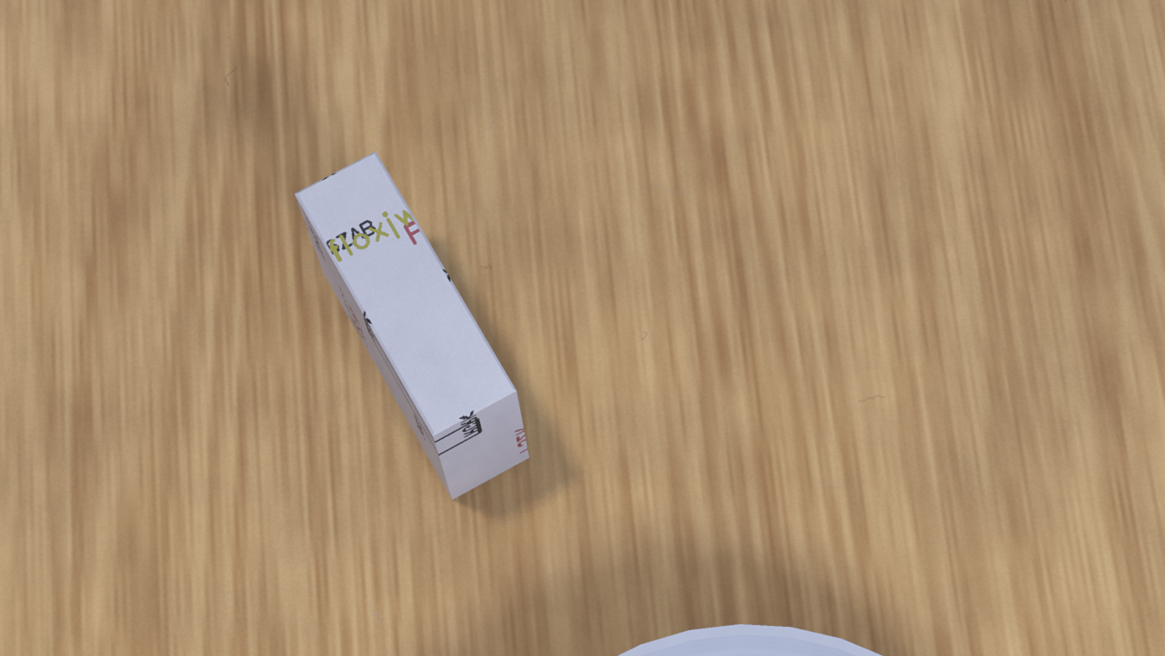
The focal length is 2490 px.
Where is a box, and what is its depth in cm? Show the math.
Position in the image: (414, 325)
Edges: (330, 175), (500, 473)
Apparent size = √((500 − 330)² + (473 − 175)²) = 343 px
True size ≈ 10.7 cm
Depth = focal length × true size ÷ apparent size = 2490 × 10.7 ÷ 343 = 77.7 cm
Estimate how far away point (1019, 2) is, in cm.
83.2
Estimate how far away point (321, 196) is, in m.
0.74
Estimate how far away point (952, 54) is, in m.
0.83
